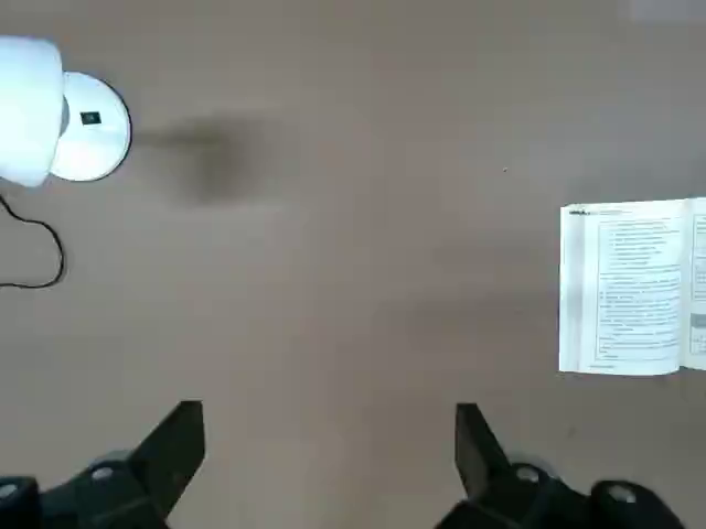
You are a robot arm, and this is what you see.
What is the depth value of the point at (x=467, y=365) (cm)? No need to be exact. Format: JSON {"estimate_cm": 62}
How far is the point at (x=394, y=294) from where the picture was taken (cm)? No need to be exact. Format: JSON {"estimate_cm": 61}
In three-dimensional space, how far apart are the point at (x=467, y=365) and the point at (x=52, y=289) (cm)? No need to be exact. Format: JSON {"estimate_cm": 60}
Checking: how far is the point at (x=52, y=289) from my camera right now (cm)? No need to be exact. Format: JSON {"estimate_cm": 60}
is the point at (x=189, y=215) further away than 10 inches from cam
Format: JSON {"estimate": true}
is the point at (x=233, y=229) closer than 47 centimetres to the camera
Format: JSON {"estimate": false}
